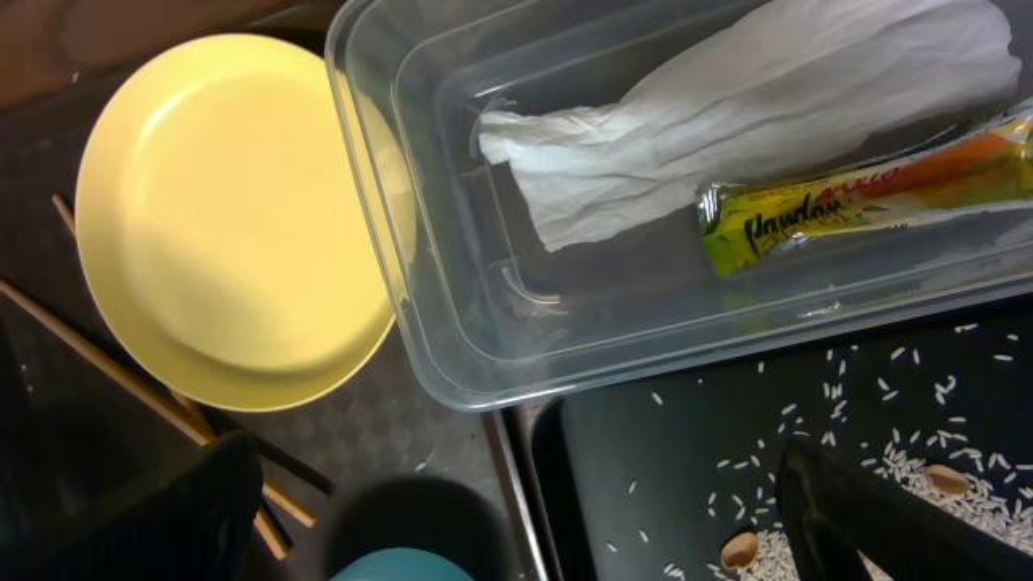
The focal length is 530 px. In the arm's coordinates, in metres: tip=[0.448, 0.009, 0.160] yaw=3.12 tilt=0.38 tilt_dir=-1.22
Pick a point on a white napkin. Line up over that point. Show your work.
White napkin: pixel (827, 70)
Where the gripper would land: (545, 386)
Offset right in the image ≈ 0.106 m
Offset up in the image ≈ 0.114 m
Image right, in the arm's axes = (cos(yaw), sin(yaw)) = (cos(3.12), sin(3.12)) = (-1.000, 0.022)
Image up, in the arm's axes = (-sin(yaw), cos(yaw)) = (-0.022, -1.000)
Move = offset right × image right + offset up × image up = 0.106 × (-1.000, 0.022) + 0.114 × (-0.022, -1.000) = (-0.109, -0.112) m
Goal = tip + move = (0.448, 0.009) + (-0.109, -0.112) = (0.339, -0.103) m
Length of the move = √((-0.109)² + (-0.112)²) = 0.156 m
Lined up before moving (within 0.02 m)? 0.156 ≥ 0.02, so no
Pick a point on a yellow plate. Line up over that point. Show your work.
Yellow plate: pixel (231, 267)
Where the gripper would land: (545, 386)
Offset right in the image ≈ -0.179 m
Offset up in the image ≈ 0.032 m
Image right, in the arm's axes = (cos(yaw), sin(yaw)) = (cos(3.12), sin(3.12)) = (-1.000, 0.022)
Image up, in the arm's axes = (-sin(yaw), cos(yaw)) = (-0.022, -1.000)
Move = offset right × image right + offset up × image up = -0.179 × (-1.000, 0.022) + 0.032 × (-0.022, -1.000) = (0.178, -0.036) m
Goal = tip + move = (0.448, 0.009) + (0.178, -0.036) = (0.626, -0.027) m
Length of the move = √(0.178² + (-0.036)²) = 0.182 m
Lined up before moving (within 0.02 m)? 0.182 ≥ 0.02, so no
